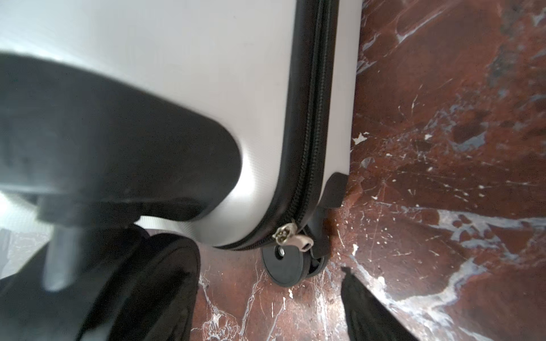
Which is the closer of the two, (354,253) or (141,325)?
(141,325)

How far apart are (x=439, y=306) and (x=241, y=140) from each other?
0.18 m

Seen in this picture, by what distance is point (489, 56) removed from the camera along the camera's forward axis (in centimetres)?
14.0

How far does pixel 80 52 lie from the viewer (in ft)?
0.17

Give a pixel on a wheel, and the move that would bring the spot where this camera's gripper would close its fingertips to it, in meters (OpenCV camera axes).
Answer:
[288,266], offset (0.021, 0.029, 0.080)

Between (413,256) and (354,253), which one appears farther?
(354,253)

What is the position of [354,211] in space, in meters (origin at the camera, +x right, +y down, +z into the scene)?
(0.086, 0.036, 0.187)

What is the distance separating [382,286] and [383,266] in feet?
0.05

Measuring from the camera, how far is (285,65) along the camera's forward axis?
0.10 m

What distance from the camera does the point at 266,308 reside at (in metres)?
0.24

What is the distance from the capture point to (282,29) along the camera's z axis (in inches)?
3.75

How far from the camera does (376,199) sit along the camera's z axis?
0.18 m

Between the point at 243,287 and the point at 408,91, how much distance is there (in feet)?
0.94

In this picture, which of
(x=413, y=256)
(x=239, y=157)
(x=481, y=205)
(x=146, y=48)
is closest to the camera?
(x=146, y=48)

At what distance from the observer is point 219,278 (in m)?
0.30

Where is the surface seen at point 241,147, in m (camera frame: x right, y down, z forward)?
(-0.011, -0.010, 0.084)

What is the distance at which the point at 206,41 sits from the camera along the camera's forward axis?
2.78 inches

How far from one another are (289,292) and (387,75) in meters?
0.24
